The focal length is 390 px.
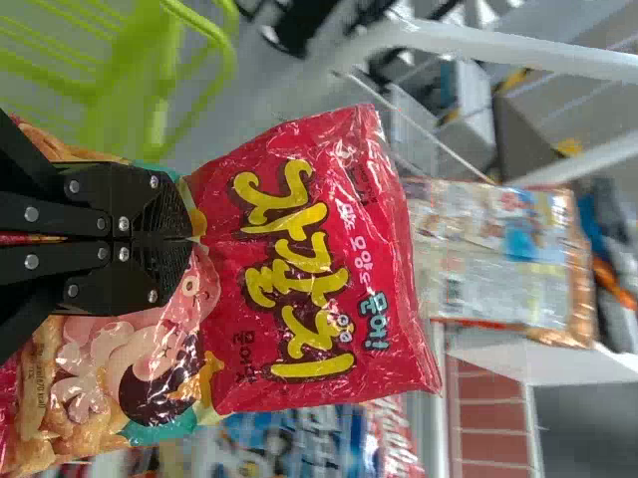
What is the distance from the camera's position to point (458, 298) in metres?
0.350

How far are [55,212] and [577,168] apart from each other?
43.2 cm

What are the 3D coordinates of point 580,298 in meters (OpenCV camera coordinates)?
(0.226, 0.054, 0.342)

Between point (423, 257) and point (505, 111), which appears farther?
point (505, 111)

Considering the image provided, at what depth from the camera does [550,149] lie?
5.089 feet

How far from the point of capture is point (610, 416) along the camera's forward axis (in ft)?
8.893

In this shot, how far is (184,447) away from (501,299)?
36.7 cm

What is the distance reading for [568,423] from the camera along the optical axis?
7.896ft

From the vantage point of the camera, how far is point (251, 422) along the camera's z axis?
15.13 inches

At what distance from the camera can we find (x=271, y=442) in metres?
0.378

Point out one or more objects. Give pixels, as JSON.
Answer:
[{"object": "green basket", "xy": [120, 80]}, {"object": "red bag", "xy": [310, 270]}]

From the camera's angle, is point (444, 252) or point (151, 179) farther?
point (444, 252)

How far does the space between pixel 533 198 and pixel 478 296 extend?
0.120 metres

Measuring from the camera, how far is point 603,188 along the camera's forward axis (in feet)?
4.541

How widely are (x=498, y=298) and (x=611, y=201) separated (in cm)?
136.4

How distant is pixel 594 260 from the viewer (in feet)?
4.395

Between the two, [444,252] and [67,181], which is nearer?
[67,181]

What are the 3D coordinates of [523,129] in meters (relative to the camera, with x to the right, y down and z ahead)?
(0.745, -0.398, 1.451)
